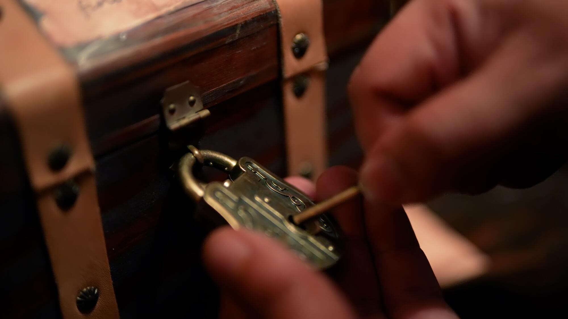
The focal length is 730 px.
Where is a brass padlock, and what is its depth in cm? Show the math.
Pixel: (259, 205)
Endpoints: (180, 160), (340, 254)
Apparent size = sqrt((340 - 180)^2 + (254 - 160)^2) = 186 px
Physical size: about 6.3 cm
Distance = focal length * physical size / apparent size = 730 * 6.3 / 186 = 24.7 cm
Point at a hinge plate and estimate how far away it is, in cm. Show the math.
Pixel: (182, 105)
Endpoints: (172, 130), (191, 84)
Apparent size = sqrt((191 - 172)^2 + (130 - 84)^2) = 50 px
Physical size: about 1.7 cm
Distance = focal length * physical size / apparent size = 730 * 1.7 / 50 = 24.8 cm
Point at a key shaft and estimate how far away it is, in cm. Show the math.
Pixel: (326, 205)
Endpoints: (293, 221), (359, 188)
Apparent size = sqrt((359 - 293)^2 + (221 - 188)^2) = 74 px
Physical size: about 2.5 cm
Distance = focal length * physical size / apparent size = 730 * 2.5 / 74 = 24.7 cm
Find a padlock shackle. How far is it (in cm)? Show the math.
Pixel: (208, 160)
Endpoints: (181, 184), (226, 155)
Apparent size = sqrt((226 - 181)^2 + (184 - 155)^2) = 54 px
Physical size: about 1.9 cm
Distance = focal length * physical size / apparent size = 730 * 1.9 / 54 = 25.7 cm
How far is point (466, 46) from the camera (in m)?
0.252
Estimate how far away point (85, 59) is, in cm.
22.7
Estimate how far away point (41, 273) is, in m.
0.237
